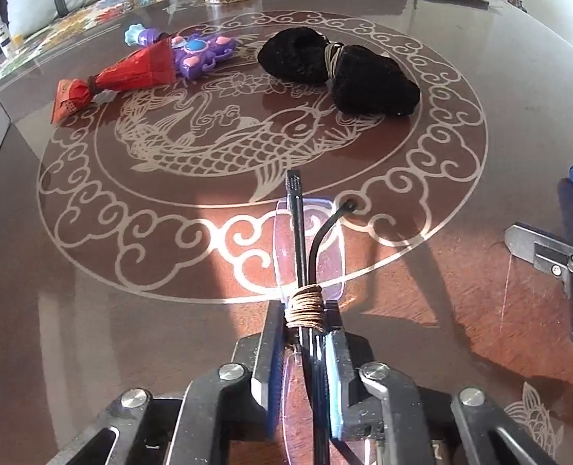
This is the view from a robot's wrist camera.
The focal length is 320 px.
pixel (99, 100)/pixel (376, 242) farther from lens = Pixel (99, 100)
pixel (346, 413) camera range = 2.7 in
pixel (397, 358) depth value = 4.6 in
